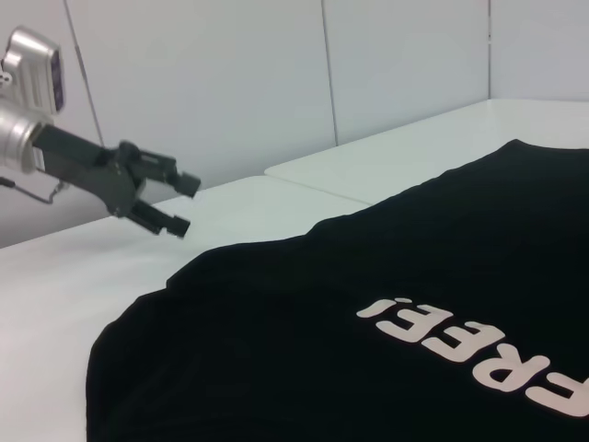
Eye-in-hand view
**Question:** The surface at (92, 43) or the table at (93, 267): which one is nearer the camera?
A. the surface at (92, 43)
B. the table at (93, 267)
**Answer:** B. the table at (93, 267)

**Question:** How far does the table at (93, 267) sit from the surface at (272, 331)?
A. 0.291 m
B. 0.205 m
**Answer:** A. 0.291 m

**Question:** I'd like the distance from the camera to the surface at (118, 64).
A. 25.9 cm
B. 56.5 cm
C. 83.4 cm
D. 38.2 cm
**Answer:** C. 83.4 cm

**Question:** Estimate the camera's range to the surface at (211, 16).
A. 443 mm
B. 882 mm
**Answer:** B. 882 mm

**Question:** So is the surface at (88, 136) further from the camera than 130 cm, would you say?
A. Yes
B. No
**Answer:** B. No

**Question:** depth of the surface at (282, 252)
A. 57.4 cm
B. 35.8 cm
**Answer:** A. 57.4 cm

